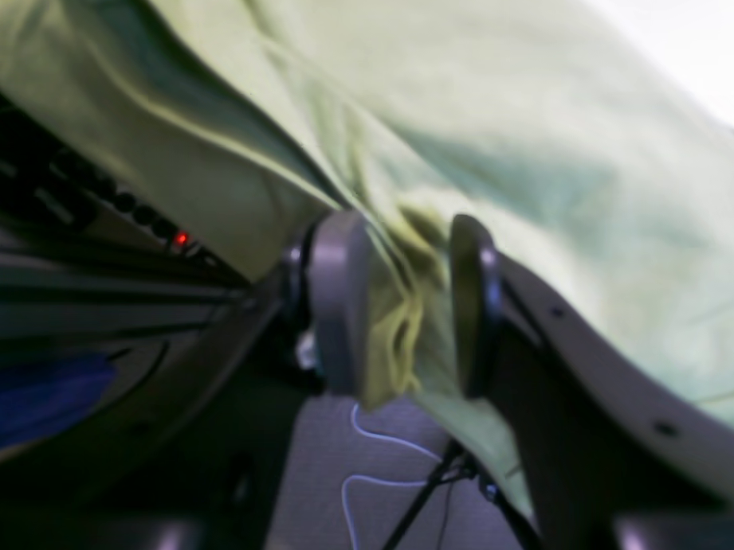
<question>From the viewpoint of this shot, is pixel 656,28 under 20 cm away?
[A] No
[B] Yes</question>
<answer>B</answer>
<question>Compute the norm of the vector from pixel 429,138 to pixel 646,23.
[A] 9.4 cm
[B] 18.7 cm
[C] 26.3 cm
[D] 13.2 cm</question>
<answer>A</answer>
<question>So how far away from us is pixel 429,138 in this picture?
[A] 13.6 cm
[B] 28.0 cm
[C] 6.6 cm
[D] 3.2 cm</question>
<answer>A</answer>
